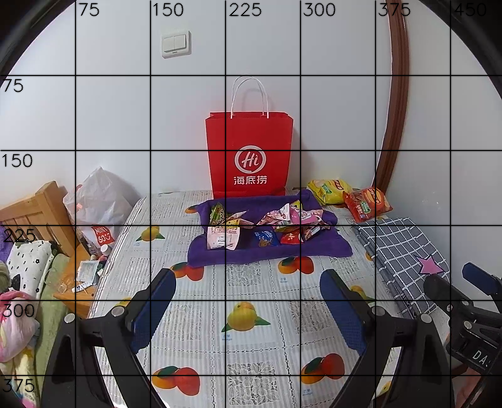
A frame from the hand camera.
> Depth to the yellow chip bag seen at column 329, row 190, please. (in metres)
0.596 m
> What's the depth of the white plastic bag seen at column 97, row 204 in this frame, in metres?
0.498 m
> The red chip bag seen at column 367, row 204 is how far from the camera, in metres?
0.539 m
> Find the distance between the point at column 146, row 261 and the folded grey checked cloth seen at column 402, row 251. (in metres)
0.674 m
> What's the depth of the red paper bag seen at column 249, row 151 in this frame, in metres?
0.492 m
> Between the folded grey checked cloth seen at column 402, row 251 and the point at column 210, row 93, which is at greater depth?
the point at column 210, row 93
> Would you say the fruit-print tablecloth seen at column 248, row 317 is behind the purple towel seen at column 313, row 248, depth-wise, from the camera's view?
no
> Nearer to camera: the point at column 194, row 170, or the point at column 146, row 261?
the point at column 146, row 261
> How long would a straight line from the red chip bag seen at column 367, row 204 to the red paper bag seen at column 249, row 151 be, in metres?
0.408 m
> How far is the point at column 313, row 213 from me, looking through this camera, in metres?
0.483 m
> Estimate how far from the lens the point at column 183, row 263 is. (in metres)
0.415 m
